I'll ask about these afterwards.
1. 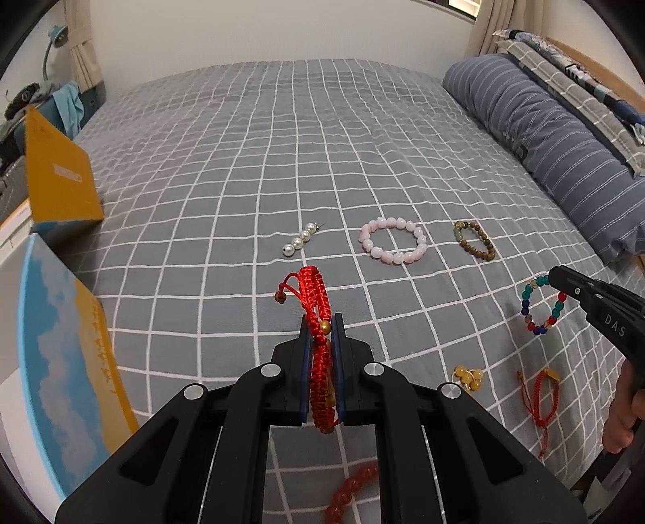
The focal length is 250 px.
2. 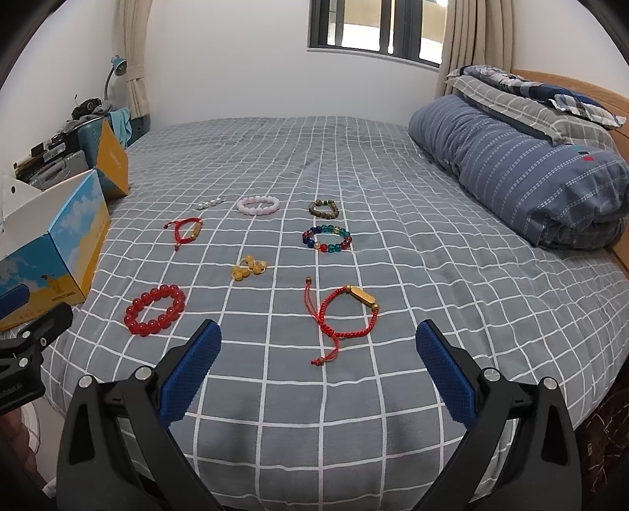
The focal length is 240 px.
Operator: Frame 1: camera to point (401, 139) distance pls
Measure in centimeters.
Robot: 45.6
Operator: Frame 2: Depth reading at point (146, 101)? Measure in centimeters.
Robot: 92.8
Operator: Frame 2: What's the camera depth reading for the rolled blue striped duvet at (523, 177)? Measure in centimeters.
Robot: 34.2
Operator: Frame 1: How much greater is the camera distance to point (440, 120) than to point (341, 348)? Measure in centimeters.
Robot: 48.7
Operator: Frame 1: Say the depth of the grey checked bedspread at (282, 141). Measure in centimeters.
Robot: 40.4
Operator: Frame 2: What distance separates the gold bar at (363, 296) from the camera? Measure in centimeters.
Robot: 25.6
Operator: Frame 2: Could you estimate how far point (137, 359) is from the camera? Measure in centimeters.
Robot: 16.5
